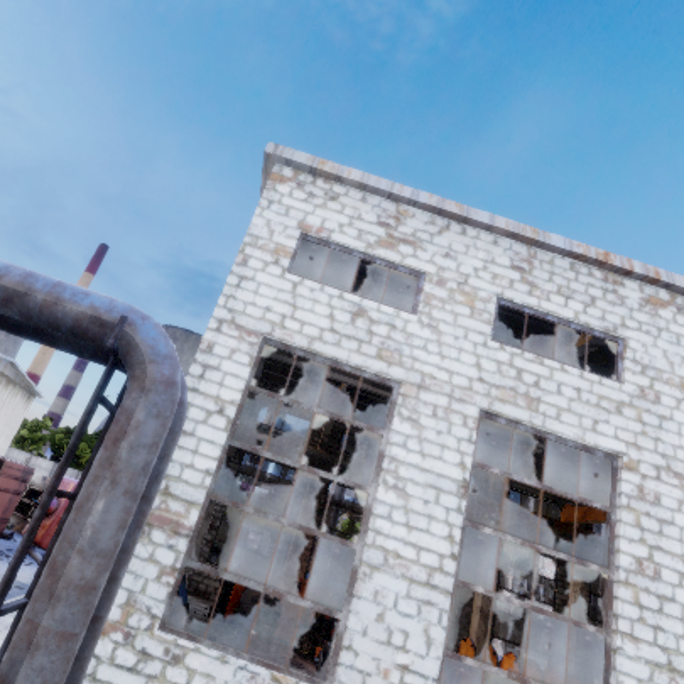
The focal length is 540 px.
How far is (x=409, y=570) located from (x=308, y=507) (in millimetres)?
17566

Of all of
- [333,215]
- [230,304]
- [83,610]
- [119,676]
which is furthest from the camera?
[333,215]

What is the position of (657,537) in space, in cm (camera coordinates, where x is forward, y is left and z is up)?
(1107, -576, -348)

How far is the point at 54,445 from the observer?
2448 inches

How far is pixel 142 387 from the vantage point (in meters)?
5.71

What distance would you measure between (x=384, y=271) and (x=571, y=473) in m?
19.2

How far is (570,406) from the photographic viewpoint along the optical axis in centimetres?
1155

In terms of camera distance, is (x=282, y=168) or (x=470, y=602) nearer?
(x=282, y=168)

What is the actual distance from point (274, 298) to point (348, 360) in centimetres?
197

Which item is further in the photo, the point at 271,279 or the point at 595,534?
the point at 595,534

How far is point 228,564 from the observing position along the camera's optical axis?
192 ft

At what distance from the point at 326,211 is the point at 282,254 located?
1489 millimetres

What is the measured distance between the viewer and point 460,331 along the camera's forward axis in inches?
457

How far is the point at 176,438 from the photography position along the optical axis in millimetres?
6785

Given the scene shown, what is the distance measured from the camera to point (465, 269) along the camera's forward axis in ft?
39.7

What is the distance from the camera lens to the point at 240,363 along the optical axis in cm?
1051

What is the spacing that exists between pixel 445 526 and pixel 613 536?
3282 millimetres

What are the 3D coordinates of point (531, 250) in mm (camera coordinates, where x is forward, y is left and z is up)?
(12567, -4301, 2163)

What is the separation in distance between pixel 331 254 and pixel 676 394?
854 cm

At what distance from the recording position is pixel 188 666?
8.99 m

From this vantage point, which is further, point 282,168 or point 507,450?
point 507,450

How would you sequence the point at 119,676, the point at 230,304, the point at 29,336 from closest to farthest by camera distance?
the point at 29,336
the point at 119,676
the point at 230,304

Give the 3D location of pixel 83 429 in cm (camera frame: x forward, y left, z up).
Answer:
(574, 275, -90)
